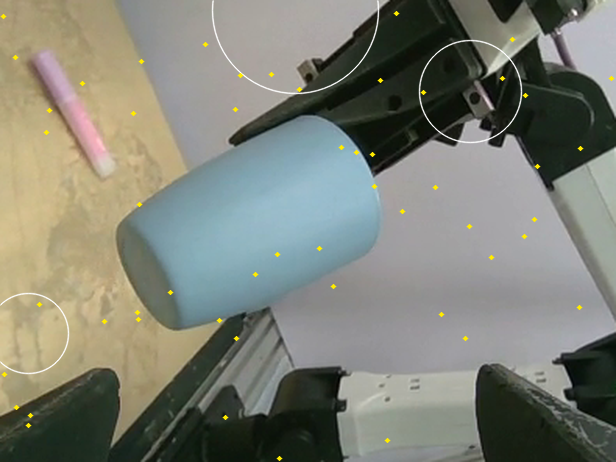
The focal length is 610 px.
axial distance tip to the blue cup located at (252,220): 0.109 m
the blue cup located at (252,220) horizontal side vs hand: left
